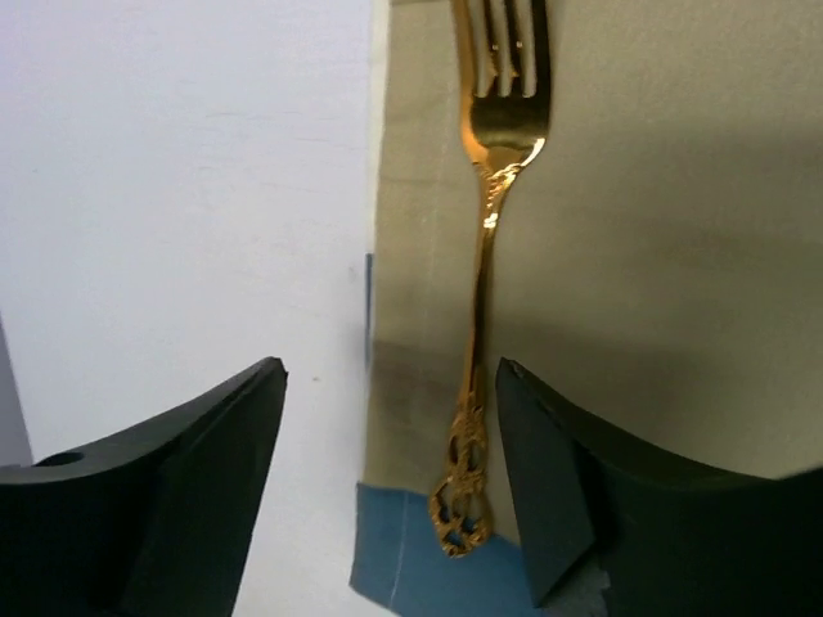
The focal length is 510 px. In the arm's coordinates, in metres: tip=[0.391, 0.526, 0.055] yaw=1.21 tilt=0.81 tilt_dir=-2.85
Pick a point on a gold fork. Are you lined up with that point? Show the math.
Gold fork: pixel (477, 320)
Spot straight below the gripper: (437, 346)
Offset right in the image ≈ 0.016 m
Offset up in the image ≈ 0.012 m
Image right, in the arm's axes = (cos(yaw), sin(yaw)) = (cos(1.21), sin(1.21)) = (0.353, 0.936)
Image up, in the arm's axes = (-sin(yaw), cos(yaw)) = (-0.936, 0.353)
Move = offset right × image right + offset up × image up = 0.016 × (0.353, 0.936) + 0.012 × (-0.936, 0.353) = (-0.006, 0.019) m
Goal = tip + move = (0.391, 0.526) + (-0.006, 0.019) = (0.385, 0.545) m
Distance to move = √((-0.006)² + 0.019²) = 0.01992 m
Lined up (within 0.02 m)? 0.01992 < 0.02, so yes
